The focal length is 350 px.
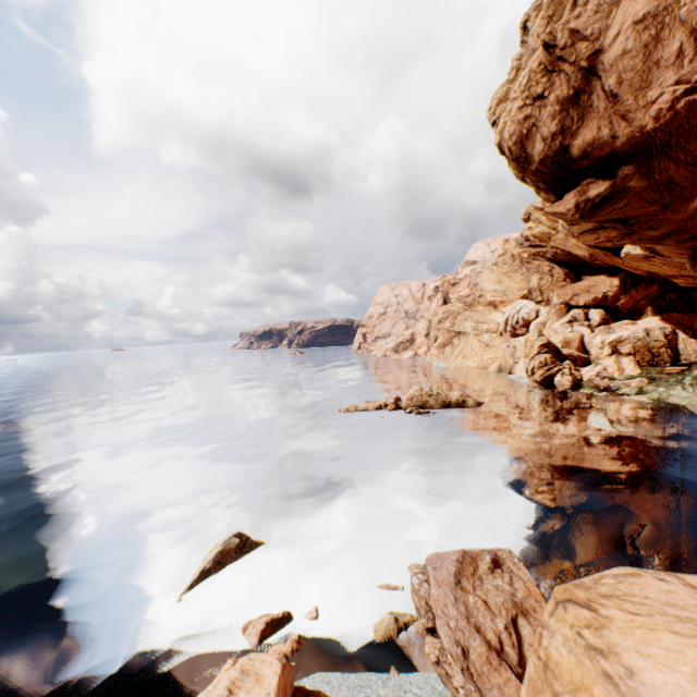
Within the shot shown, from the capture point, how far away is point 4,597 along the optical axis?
14.5 m

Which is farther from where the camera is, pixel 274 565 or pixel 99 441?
pixel 99 441

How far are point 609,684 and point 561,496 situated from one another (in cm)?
2121

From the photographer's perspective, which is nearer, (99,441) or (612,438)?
(612,438)

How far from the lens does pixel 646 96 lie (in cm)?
1936

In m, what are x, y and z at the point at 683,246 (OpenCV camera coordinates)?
(26.23, -7.98, 27.30)

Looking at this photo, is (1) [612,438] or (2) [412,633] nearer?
(2) [412,633]

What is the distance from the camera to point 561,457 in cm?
2541

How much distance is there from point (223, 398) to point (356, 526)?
43.8 meters

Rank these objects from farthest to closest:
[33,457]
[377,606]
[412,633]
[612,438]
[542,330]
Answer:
[542,330] > [33,457] > [612,438] > [377,606] > [412,633]

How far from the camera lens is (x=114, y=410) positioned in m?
52.3

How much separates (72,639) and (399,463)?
19.4m

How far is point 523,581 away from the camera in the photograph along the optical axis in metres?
11.8

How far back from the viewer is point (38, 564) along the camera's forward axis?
16.6 metres

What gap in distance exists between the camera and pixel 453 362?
7875cm

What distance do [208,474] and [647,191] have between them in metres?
36.0

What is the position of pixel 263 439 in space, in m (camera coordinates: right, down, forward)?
(-8.29, 8.82, 33.81)

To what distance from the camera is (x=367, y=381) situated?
64.9 metres

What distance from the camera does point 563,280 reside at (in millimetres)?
64688

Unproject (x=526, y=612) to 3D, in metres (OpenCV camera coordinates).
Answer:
(5.62, 8.33, 10.99)

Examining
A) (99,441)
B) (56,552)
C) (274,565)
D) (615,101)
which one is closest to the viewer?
(274,565)

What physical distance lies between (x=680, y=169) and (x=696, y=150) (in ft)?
5.16

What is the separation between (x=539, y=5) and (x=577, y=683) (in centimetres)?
4845
